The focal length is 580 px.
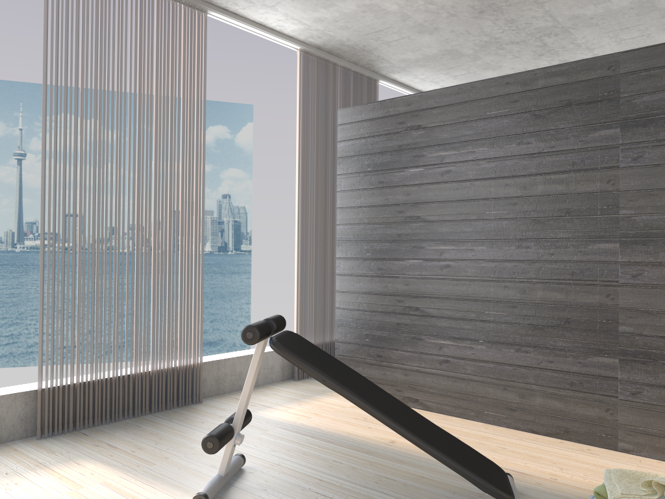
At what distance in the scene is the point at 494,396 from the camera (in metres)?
3.53

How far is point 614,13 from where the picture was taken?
13.4 ft

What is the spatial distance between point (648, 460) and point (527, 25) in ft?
10.1

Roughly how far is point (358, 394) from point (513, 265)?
160cm

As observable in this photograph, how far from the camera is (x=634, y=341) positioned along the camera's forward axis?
303cm

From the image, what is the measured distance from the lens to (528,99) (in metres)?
3.42

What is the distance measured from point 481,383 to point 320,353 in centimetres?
147

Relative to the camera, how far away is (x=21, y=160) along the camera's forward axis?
2971 centimetres

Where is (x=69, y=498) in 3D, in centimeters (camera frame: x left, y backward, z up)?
(111, -242, -104)

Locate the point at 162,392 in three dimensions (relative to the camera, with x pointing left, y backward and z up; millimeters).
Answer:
(1128, -3811, -948)

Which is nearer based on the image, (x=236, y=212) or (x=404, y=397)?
(x=404, y=397)

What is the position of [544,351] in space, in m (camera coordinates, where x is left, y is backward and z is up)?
(-1.23, -3.34, -0.59)

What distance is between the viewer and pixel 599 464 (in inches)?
113

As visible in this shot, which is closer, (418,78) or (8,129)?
(418,78)

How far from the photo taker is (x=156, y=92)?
3723 mm

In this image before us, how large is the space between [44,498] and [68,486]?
0.43 ft

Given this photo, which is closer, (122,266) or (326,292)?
(122,266)

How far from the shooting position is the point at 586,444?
318 cm

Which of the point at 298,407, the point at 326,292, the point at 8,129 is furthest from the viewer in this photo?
the point at 8,129

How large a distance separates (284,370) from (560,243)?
2.44 metres

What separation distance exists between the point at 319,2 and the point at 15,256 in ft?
99.7

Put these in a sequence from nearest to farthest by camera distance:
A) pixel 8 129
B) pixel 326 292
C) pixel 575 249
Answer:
pixel 575 249 < pixel 326 292 < pixel 8 129

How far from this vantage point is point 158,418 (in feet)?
11.8
